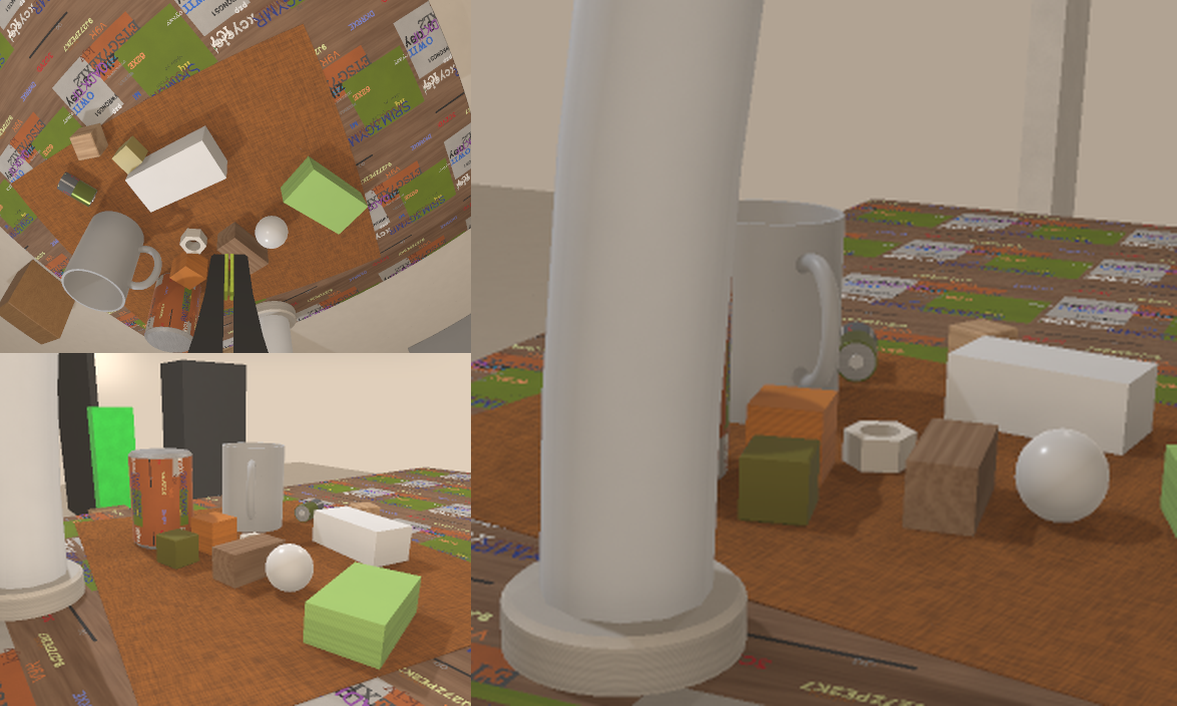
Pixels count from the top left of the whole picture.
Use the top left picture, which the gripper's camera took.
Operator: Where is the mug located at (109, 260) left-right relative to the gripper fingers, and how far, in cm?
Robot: 14.6 to the left
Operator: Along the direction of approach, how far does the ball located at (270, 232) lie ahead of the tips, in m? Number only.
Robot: 0.222
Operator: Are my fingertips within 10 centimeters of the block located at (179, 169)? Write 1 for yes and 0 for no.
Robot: 0
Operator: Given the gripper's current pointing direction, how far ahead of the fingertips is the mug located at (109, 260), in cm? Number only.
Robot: 17.7
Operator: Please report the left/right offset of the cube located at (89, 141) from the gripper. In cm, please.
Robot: 16.0 to the left
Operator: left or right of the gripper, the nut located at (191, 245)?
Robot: left
